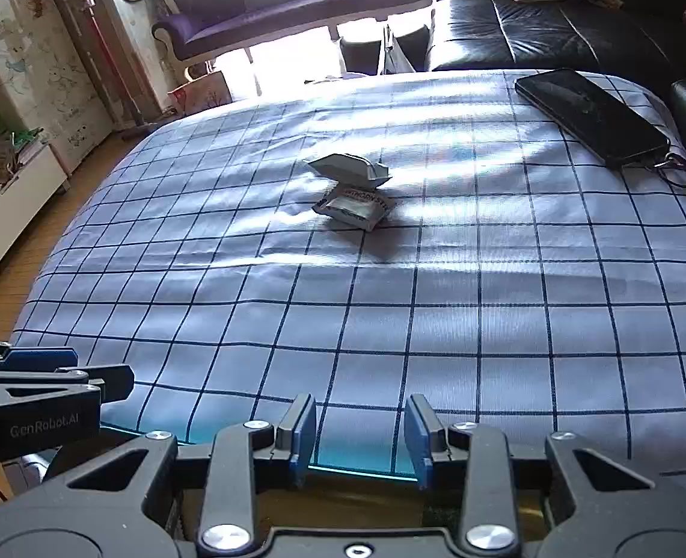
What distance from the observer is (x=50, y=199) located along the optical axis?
217.7 centimetres

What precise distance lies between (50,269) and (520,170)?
480 mm

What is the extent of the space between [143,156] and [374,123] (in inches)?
12.12

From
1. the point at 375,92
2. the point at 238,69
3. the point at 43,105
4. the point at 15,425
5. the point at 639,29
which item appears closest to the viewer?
the point at 15,425

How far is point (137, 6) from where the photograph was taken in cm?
222.5

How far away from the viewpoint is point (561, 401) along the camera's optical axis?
210mm

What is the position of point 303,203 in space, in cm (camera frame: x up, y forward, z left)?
(6.4, 37.6, 3.4)

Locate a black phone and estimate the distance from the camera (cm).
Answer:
(590, 116), 35.2 cm

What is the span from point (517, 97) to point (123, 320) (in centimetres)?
42.9

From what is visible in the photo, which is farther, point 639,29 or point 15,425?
point 639,29

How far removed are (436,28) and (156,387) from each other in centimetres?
168.6

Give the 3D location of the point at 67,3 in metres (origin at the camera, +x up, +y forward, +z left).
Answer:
(1.678, 1.940, 1.673)

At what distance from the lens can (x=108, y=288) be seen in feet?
1.209

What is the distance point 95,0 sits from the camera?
196.2 cm

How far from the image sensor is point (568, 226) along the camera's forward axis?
288 mm

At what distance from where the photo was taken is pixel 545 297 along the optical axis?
256mm

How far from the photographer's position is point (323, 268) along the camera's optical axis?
1.037ft

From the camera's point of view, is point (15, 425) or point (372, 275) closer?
point (15, 425)
